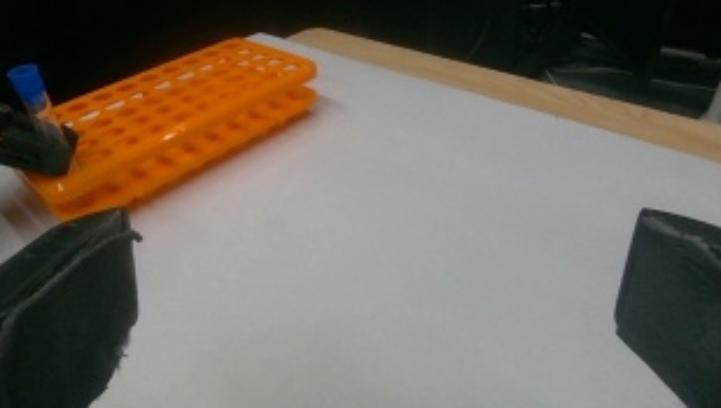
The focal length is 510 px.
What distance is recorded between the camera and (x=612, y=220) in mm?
331

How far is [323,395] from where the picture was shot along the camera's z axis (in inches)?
9.48

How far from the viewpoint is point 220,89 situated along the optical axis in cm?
40.7

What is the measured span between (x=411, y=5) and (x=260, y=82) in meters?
1.279

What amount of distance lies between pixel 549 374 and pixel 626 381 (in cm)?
3.3

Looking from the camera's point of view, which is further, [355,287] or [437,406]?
[355,287]

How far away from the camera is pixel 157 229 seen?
34.5 cm

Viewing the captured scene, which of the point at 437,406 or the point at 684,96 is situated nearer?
the point at 437,406

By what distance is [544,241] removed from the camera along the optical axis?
0.318 meters

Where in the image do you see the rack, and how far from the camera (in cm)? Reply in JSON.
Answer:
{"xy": [180, 115], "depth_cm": 38.0}

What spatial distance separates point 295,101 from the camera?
1.463 feet

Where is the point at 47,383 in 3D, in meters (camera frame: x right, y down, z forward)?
(-0.040, 0.023, 0.063)

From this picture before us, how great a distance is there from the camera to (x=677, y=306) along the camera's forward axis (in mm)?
79

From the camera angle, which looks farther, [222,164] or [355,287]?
[222,164]

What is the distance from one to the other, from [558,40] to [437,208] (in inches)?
71.98

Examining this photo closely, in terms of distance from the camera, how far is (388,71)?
53.2cm

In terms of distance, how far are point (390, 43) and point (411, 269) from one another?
146.1 cm

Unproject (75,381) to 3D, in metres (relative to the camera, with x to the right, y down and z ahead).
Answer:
(-0.040, 0.025, 0.068)
